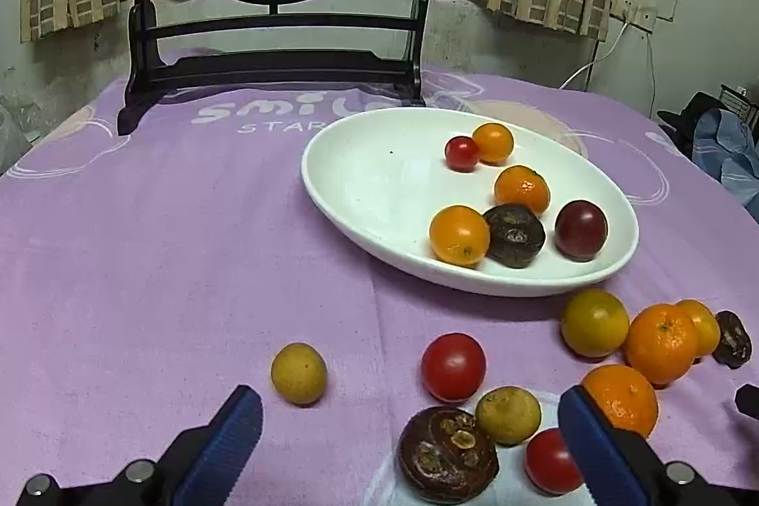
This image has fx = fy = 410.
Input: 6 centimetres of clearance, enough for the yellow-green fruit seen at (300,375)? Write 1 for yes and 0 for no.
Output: 1
